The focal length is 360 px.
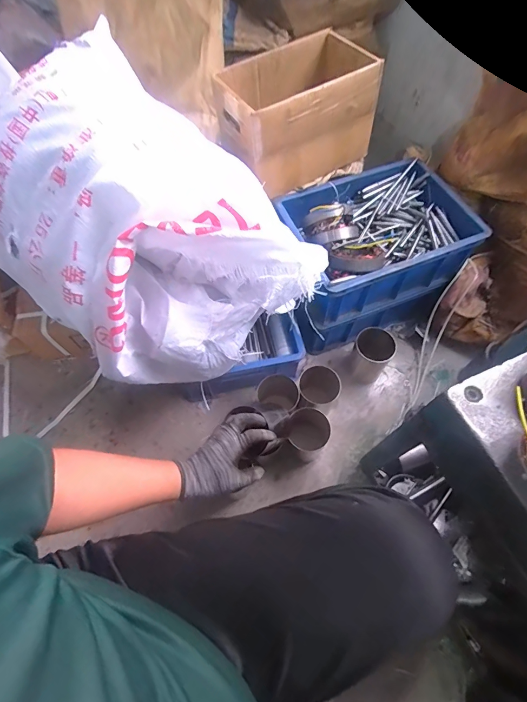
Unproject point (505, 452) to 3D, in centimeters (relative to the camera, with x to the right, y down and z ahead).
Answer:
(28.4, 11.9, 42.3)

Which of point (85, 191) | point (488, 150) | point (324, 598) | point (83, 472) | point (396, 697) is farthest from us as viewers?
point (488, 150)

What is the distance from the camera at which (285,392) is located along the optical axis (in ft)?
2.987

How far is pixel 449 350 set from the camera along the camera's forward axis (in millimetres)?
1014

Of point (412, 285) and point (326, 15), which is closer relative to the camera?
point (412, 285)

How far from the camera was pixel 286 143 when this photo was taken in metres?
0.760

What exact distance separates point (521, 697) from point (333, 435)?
1.715 feet

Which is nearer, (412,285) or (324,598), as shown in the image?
(324,598)

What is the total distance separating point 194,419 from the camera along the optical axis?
2.976 feet

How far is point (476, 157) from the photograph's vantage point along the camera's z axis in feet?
2.869

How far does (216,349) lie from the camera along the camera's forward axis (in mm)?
609

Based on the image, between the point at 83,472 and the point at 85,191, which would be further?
the point at 85,191

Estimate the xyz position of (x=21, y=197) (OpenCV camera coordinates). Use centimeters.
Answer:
(-42.4, -27.0, 63.3)

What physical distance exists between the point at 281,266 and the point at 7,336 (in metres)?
0.754

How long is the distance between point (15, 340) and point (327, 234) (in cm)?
83.6

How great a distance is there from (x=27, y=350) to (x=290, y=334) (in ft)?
2.337

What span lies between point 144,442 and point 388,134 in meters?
1.481

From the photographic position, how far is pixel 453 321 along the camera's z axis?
0.963m

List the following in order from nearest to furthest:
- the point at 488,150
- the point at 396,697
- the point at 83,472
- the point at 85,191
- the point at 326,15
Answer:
the point at 83,472, the point at 85,191, the point at 396,697, the point at 488,150, the point at 326,15

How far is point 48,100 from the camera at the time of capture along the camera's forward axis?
2.017 feet

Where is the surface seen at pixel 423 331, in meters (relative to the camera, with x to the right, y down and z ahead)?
(0.433, -0.053, 0.979)

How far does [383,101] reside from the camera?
140.6cm

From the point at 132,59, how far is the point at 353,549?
1476 mm
